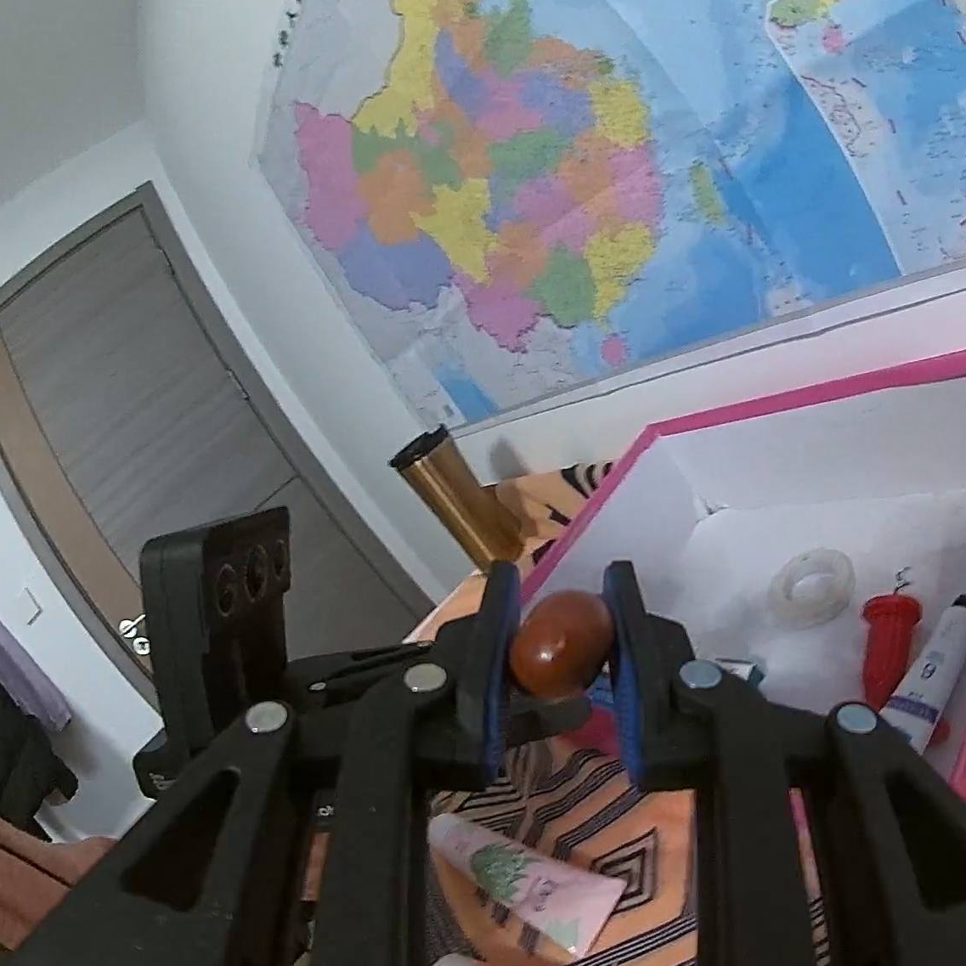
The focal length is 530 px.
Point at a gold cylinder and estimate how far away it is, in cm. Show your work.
Location: (461, 499)
Endpoints: (439, 521), (481, 485)
Size in the image = √((481 − 439)² + (521 − 485)²) = 55 px
Actual size ≈ 6.9 cm
Depth = focal length × actual size / size in the image = 530 × 6.9 / 55 = 66.5 cm
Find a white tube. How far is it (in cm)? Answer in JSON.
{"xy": [933, 669], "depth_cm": 18.4}
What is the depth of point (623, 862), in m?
0.22
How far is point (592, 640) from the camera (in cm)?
9.3
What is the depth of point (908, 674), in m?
0.20
